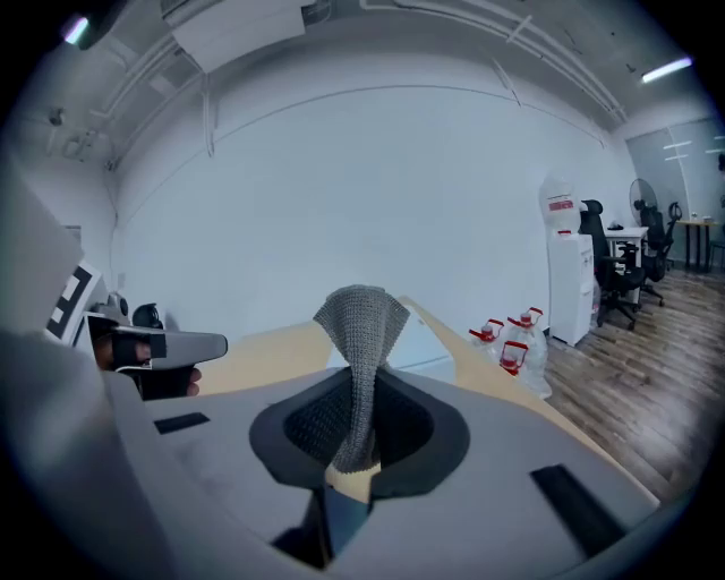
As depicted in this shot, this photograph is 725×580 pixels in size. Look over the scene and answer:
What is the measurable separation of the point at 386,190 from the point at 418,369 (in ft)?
3.072

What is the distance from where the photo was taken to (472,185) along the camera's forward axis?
0.903 metres

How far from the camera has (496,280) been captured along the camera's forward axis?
3.247 feet

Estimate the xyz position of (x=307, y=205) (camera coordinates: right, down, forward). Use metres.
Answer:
(-0.330, -0.458, 0.910)

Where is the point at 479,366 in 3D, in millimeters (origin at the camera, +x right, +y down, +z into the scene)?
(227, 161, 283)

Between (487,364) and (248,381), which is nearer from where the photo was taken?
(487,364)

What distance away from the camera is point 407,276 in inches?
38.17

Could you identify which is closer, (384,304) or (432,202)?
(384,304)

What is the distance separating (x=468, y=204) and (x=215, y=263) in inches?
66.77

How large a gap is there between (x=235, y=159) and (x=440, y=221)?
142.6 centimetres

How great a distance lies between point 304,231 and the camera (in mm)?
930

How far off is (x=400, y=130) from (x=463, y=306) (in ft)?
3.900

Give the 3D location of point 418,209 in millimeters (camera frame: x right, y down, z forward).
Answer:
(311, -441, 922)

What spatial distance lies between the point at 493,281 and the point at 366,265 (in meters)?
0.854

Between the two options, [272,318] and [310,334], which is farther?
[272,318]

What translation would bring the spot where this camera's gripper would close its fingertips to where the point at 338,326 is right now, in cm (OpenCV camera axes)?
(-1.0, -2.6, 0.1)

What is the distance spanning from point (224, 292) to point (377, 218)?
1.105 meters

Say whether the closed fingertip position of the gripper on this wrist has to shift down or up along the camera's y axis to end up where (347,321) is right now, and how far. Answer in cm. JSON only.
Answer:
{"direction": "up", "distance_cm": 3.1}

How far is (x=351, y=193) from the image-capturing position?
905 mm

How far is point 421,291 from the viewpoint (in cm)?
98.2

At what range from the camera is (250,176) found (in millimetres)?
873

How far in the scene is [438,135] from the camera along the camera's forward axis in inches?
33.59

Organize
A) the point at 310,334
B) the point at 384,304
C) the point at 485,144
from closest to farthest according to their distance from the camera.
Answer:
the point at 384,304 < the point at 310,334 < the point at 485,144

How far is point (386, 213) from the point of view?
3.032ft

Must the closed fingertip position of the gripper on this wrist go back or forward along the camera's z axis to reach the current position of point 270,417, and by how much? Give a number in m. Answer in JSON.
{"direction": "back", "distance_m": 0.059}

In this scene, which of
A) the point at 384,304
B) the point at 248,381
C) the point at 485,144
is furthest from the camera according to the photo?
the point at 485,144

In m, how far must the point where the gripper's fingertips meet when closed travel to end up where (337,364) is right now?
0.250
